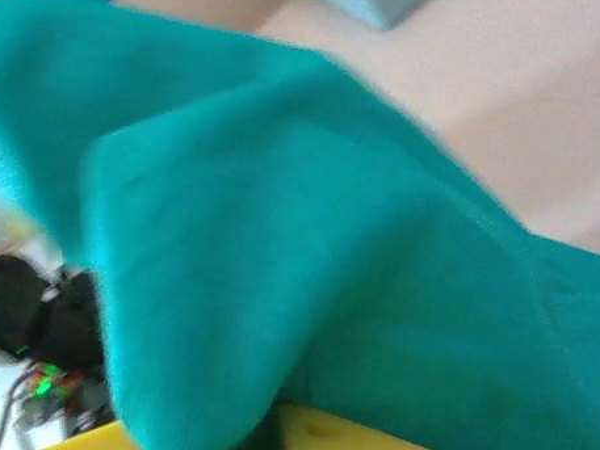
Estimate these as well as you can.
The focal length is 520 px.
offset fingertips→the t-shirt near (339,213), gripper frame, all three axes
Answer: right 1.6 centimeters, then up 3.8 centimeters, then forward 1.0 centimeters
